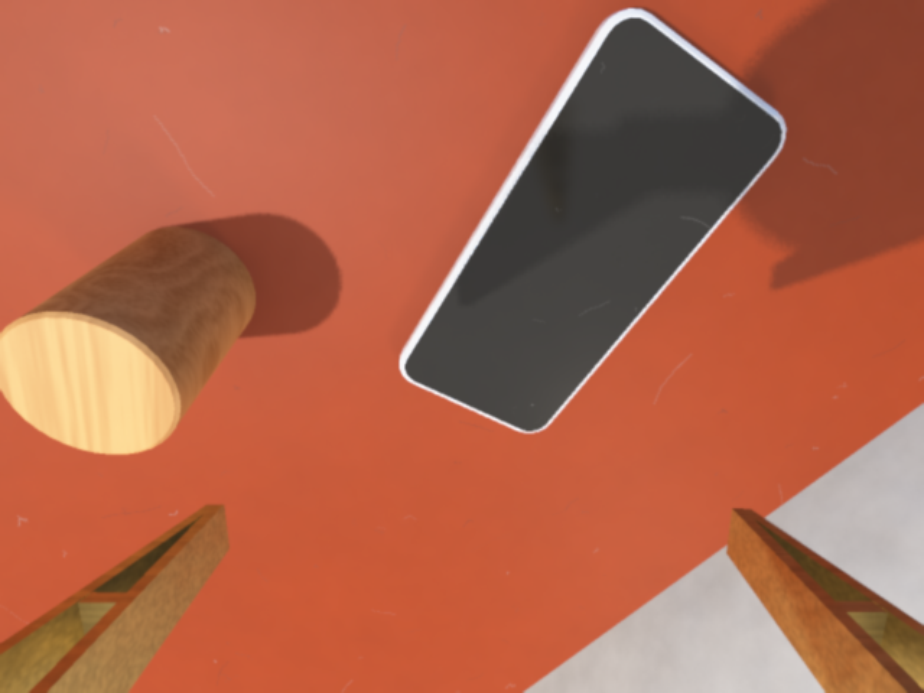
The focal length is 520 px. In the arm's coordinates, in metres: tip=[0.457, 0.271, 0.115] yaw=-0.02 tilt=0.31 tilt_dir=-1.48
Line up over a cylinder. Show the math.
Cylinder: pixel (127, 342)
Going straight down, the gripper lands at: (465, 304)
Gap right in the image: about -0.088 m
Gap up in the image: about 0.020 m (measured parallel to the ground, though from here the point appears below the landing spot)
Image right, in the arm's axes = (cos(yaw), sin(yaw)) = (cos(-0.02), sin(-0.02)) = (1.000, -0.020)
Image up, in the arm's axes = (-sin(yaw), cos(yaw)) = (0.020, 1.000)
Move = gap right * image right + gap up * image up = -0.088 * (1.000, -0.020) + 0.020 * (0.020, 1.000) = (-0.088, 0.022) m
Goal = tip + move = (0.457, 0.271) + (-0.088, 0.022) = (0.369, 0.293) m
Length of the move = sqrt((-0.088)^2 + 0.022^2) = 0.091 m
Already lined up (within 0.02 m)? 0.091 >= 0.02, so no
